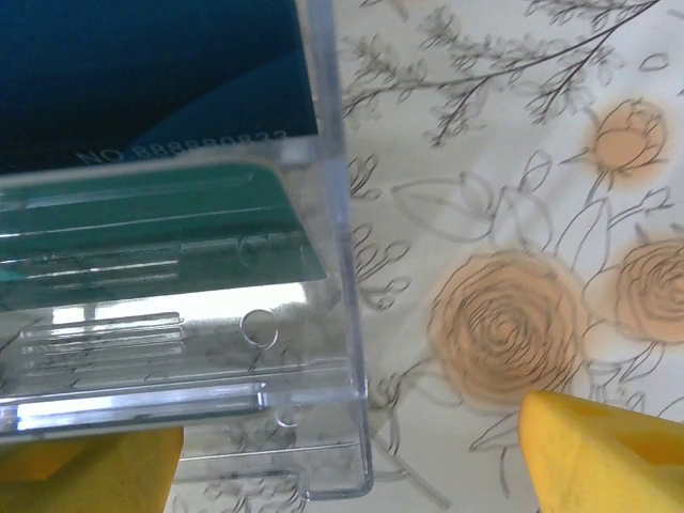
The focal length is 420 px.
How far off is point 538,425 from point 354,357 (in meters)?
0.043

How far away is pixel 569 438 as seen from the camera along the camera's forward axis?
7.5cm

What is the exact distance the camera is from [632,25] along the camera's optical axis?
105mm

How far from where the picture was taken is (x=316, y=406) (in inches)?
4.06

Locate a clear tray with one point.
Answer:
[340, 267]

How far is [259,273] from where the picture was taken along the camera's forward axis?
0.102m

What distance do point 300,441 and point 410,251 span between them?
5.4 cm

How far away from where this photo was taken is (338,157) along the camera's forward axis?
104 mm

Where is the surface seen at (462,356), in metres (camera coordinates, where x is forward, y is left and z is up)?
(0.104, -0.029, -0.025)

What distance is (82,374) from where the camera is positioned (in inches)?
4.04

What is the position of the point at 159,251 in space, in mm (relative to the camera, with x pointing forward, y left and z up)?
(101, 45, 1)

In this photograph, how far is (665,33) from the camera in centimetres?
10.5

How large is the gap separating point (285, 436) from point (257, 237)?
1.95 inches

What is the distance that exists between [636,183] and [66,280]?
14.3 cm

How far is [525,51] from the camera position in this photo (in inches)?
4.13
